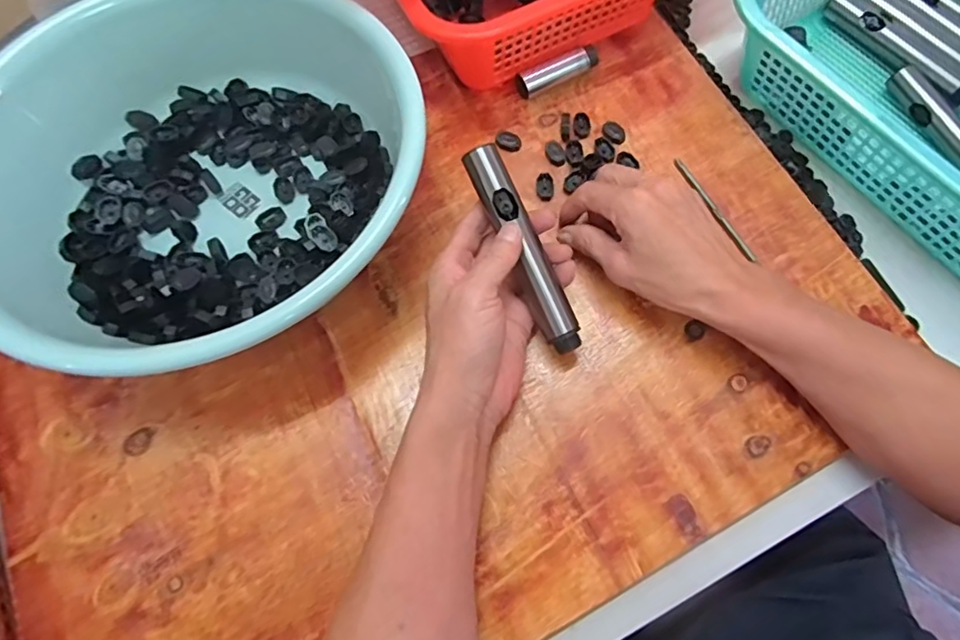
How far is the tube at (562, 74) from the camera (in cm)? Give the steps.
Edges: (517, 89), (598, 53)
Real size ≈ 7.8 cm
Size in the image = √((598 - 517)² + (89 - 53)²) = 89 px
Focal length ≈ 570 px
Depth = focal length · real size / size in the image = 570 · 7.8 / 89 = 50.0 cm
